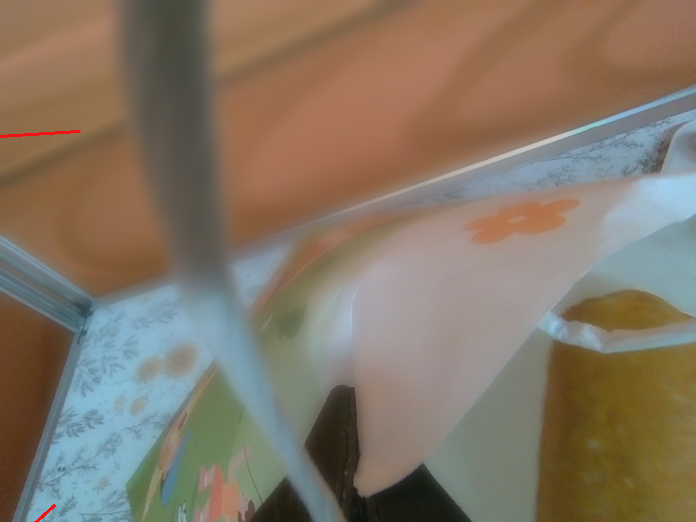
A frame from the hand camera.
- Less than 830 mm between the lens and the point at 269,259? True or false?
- True
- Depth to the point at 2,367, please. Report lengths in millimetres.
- Roughly 482 mm
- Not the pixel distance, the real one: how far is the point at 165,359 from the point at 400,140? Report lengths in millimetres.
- Roughly 342 mm
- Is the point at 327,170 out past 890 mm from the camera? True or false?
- False
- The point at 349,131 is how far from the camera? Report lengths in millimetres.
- Roughly 440 mm
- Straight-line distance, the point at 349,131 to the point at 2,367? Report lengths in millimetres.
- Roughly 476 mm
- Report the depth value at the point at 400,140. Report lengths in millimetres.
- Roughly 455 mm
